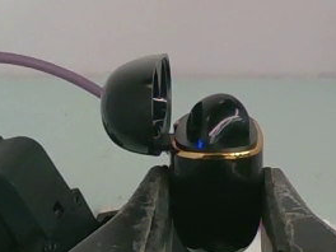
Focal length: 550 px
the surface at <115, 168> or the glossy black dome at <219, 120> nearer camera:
glossy black dome at <219, 120>
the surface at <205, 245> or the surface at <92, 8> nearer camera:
surface at <205, 245>
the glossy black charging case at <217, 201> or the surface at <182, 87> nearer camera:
glossy black charging case at <217, 201>
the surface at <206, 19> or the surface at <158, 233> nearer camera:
surface at <158, 233>
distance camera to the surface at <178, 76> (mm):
887
